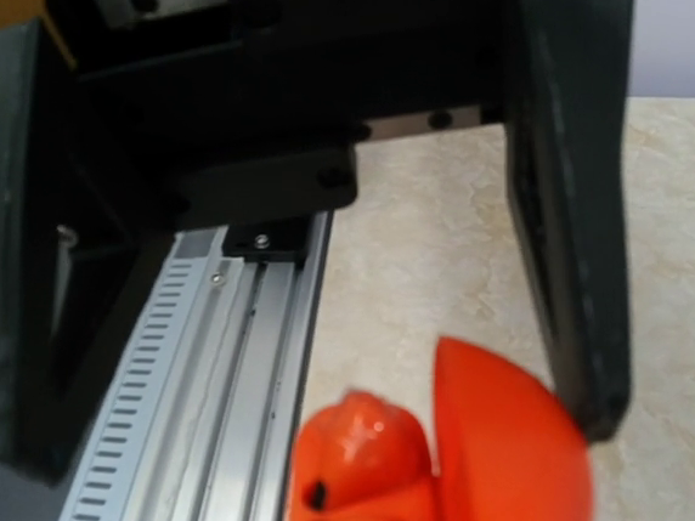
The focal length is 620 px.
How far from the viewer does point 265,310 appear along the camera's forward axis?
44.5 cm

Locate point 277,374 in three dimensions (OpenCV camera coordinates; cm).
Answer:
(-4.6, 7.5, 40.1)

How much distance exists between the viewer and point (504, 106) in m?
0.13

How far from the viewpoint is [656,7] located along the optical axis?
2.041 ft

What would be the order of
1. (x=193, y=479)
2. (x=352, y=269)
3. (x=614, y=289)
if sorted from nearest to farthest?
(x=614, y=289) → (x=193, y=479) → (x=352, y=269)

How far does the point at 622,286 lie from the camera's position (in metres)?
0.07

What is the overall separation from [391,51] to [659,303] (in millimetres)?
369

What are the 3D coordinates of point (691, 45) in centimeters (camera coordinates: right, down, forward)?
(40.4, -25.1, 64.6)

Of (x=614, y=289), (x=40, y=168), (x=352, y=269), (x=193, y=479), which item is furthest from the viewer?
(x=352, y=269)

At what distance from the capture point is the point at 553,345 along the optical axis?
9.1 centimetres

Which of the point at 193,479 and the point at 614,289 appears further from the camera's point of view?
the point at 193,479

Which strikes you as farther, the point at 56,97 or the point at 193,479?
the point at 193,479

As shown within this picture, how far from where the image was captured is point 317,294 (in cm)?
46.0

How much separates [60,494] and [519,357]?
300mm

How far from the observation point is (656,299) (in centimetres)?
41.7

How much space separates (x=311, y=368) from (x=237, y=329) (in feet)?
0.22

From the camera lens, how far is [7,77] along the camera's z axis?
0.10m

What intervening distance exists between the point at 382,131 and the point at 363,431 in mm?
78

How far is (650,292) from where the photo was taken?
42.3 centimetres

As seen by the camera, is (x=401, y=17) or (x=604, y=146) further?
(x=401, y=17)

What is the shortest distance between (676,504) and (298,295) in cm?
28.5

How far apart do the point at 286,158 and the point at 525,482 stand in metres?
0.09

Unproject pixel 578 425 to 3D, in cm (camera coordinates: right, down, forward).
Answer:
(3.0, 2.2, 7.6)
